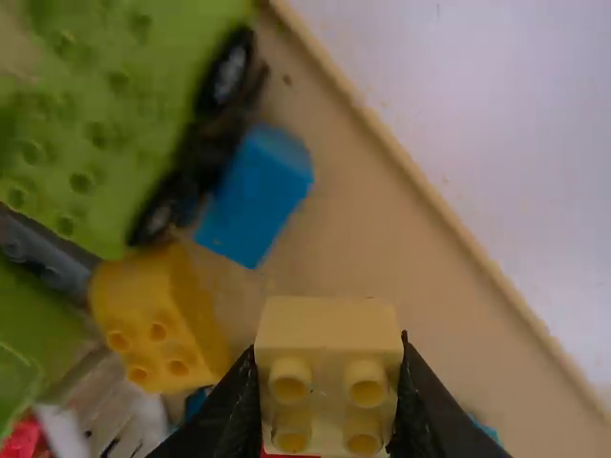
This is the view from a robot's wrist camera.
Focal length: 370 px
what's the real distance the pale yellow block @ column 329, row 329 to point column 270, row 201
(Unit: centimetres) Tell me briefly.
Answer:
Roughly 3.6 cm.
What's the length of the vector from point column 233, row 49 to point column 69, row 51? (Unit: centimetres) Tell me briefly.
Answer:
roughly 4.3 cm
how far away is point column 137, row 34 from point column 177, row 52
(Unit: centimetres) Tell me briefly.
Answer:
Best guess: 1.1 cm.
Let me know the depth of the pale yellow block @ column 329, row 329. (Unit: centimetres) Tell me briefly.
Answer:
About 8.6 cm from the camera.
